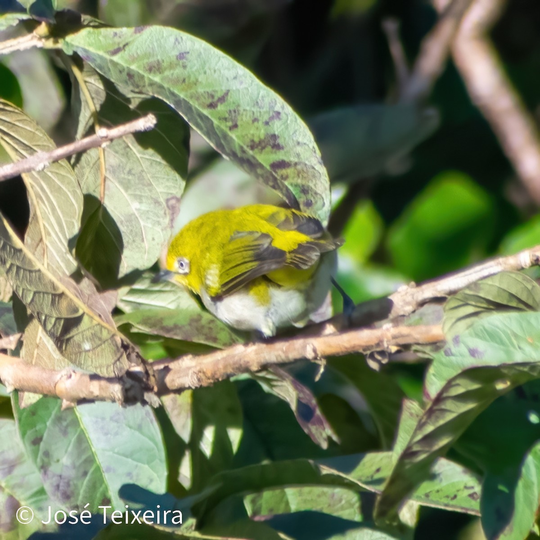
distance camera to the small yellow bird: 19.4 inches
